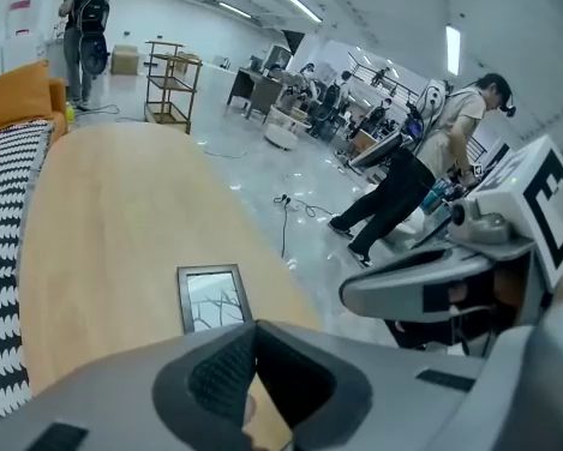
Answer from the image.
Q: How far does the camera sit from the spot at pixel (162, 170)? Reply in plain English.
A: The spot at pixel (162, 170) sits 40.2cm from the camera.
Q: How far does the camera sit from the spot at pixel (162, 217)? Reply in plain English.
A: The spot at pixel (162, 217) sits 31.7cm from the camera.
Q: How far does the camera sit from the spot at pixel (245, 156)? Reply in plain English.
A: The spot at pixel (245, 156) sits 169.8cm from the camera.
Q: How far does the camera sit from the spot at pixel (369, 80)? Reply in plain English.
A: The spot at pixel (369, 80) sits 389.8cm from the camera.
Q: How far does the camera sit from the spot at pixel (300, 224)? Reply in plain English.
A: The spot at pixel (300, 224) sits 136.1cm from the camera.
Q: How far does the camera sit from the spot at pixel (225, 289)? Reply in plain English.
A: The spot at pixel (225, 289) sits 28.3cm from the camera.
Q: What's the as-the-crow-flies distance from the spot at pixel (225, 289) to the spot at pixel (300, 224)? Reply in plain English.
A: distance from the spot at pixel (225, 289) to the spot at pixel (300, 224) is roughly 110.9cm
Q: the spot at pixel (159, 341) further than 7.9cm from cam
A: yes
